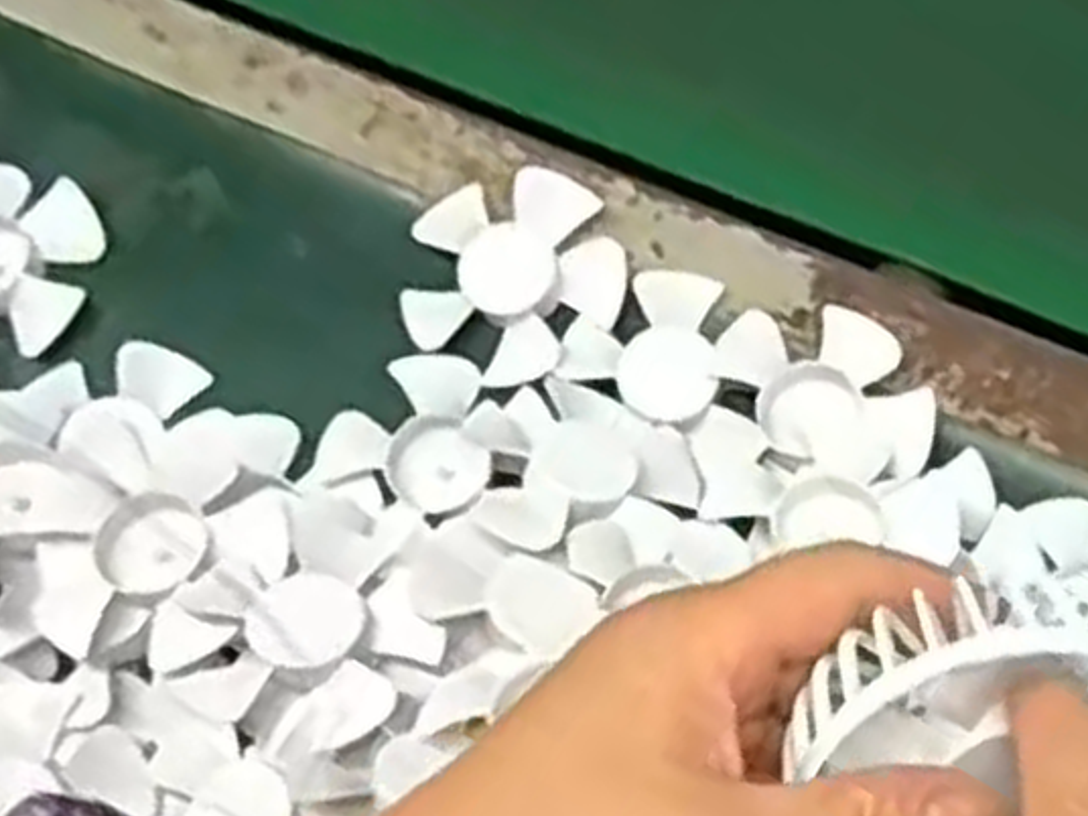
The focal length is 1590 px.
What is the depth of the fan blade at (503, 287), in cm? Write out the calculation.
Opposite edges: (404, 294), (630, 294)
Real span ≈ 7.1 cm
Apparent span = 630 − 404 = 226 px
Depth = focal length × real span ÷ apparent span = 1590 × 7.1 ÷ 226 = 50.0 cm
